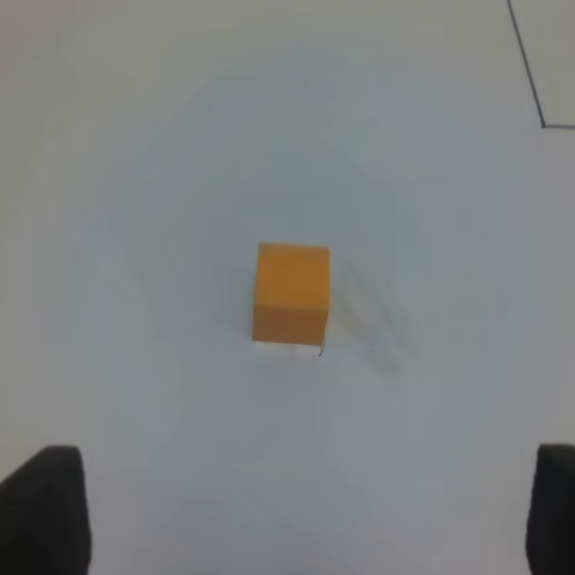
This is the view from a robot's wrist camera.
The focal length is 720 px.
* **tool tip to the orange block at (291, 308):** 22.8 centimeters
